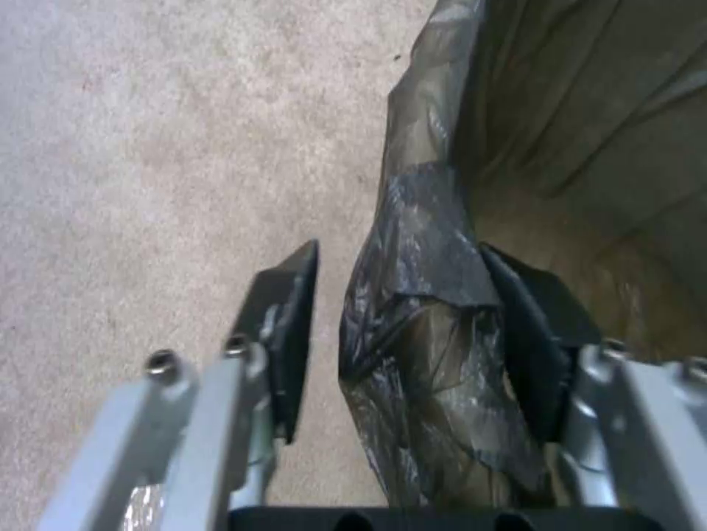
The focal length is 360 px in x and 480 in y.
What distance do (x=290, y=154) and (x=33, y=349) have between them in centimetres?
27.4

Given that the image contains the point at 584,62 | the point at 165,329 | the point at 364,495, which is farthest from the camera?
the point at 165,329

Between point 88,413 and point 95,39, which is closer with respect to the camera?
point 88,413

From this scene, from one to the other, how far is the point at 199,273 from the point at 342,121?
0.206m

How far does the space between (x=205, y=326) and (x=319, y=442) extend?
131 mm

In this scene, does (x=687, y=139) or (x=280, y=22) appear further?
(x=280, y=22)

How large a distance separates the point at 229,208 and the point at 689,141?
14.22 inches

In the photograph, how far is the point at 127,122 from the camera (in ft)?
1.323

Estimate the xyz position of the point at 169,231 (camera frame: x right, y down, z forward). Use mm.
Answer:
(-185, -31, 361)

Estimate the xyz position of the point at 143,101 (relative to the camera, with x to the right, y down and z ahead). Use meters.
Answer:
(-0.244, -0.149, 0.414)

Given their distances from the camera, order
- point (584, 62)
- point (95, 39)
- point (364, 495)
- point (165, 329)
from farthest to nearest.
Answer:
1. point (95, 39)
2. point (165, 329)
3. point (364, 495)
4. point (584, 62)

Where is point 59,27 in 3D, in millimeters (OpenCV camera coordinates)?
(-367, -229, 444)

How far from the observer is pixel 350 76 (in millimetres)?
448

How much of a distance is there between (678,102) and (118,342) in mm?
424

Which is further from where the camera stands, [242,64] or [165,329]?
[242,64]

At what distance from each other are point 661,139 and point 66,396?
1.488 feet

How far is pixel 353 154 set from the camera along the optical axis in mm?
411

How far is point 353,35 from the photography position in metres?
0.470

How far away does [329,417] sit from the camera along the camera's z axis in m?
0.309

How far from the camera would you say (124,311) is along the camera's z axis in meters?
0.332

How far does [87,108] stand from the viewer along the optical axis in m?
0.406

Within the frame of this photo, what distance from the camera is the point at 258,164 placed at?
0.395 m

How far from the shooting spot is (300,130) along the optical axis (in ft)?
1.364
